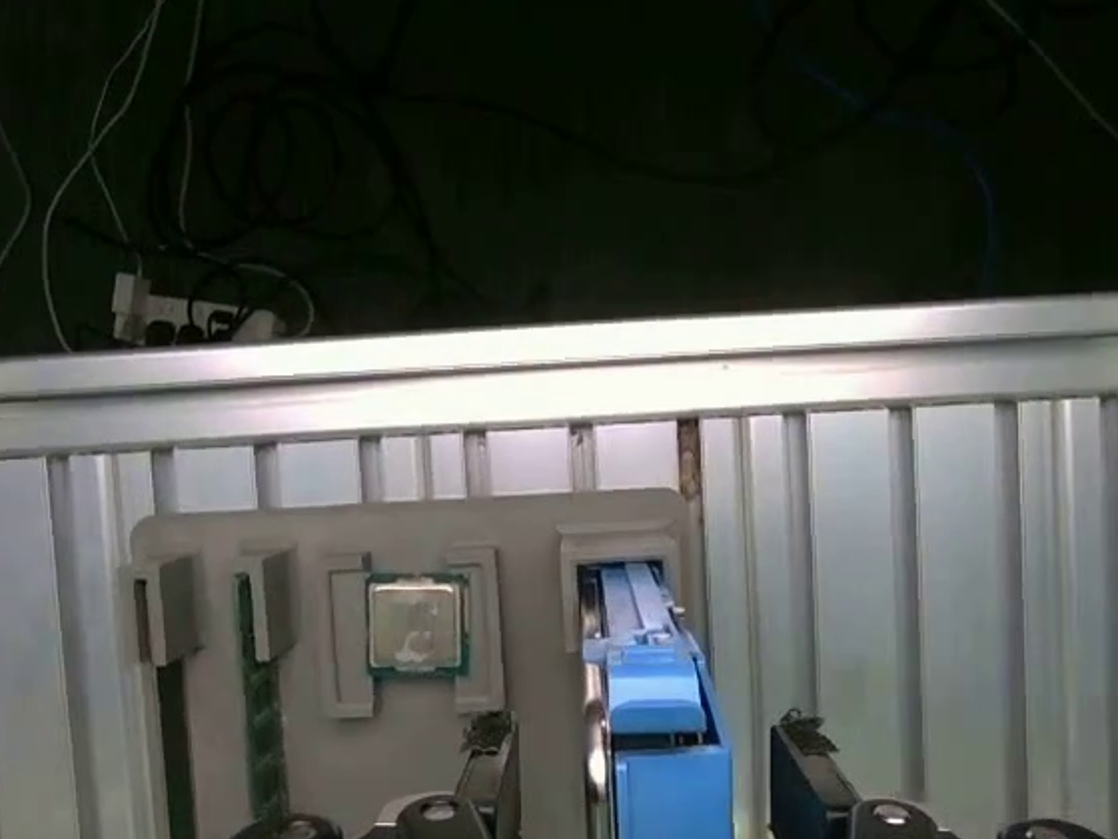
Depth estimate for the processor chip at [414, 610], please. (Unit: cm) 28 centimeters
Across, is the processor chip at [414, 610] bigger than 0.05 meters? no
